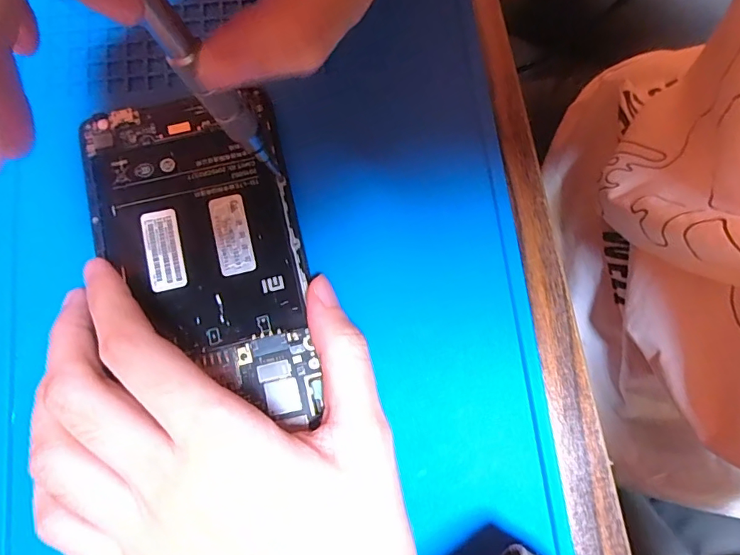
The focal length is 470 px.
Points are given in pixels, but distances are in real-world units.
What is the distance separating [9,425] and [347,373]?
121 millimetres

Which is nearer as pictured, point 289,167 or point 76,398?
point 76,398

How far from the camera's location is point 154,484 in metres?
0.126

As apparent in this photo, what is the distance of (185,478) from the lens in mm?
124

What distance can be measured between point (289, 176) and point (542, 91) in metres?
0.389

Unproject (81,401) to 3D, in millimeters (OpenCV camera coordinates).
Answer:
(-80, 34, 132)

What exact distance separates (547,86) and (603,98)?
0.383ft

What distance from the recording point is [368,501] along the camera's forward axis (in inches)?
5.41

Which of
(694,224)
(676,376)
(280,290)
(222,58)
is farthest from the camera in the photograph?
(676,376)

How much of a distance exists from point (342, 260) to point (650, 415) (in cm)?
30.2

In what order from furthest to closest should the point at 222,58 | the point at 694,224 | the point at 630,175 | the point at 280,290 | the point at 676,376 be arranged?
the point at 630,175, the point at 676,376, the point at 694,224, the point at 280,290, the point at 222,58

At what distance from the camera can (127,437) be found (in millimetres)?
129

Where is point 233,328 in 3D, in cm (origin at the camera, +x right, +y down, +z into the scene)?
(-4.9, 1.8, 17.0)

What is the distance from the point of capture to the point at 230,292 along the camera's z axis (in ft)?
0.567

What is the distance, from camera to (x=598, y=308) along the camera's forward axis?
1.149 feet

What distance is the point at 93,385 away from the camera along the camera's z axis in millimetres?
136

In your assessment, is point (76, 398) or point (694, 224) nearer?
point (76, 398)

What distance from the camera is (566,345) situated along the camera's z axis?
0.178 metres

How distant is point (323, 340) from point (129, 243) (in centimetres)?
8.3

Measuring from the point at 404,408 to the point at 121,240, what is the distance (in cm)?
12.1

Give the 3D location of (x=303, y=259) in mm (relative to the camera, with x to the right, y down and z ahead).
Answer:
(-25, -7, 176)

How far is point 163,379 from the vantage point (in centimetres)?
12.9

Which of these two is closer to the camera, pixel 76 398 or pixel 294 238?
pixel 76 398
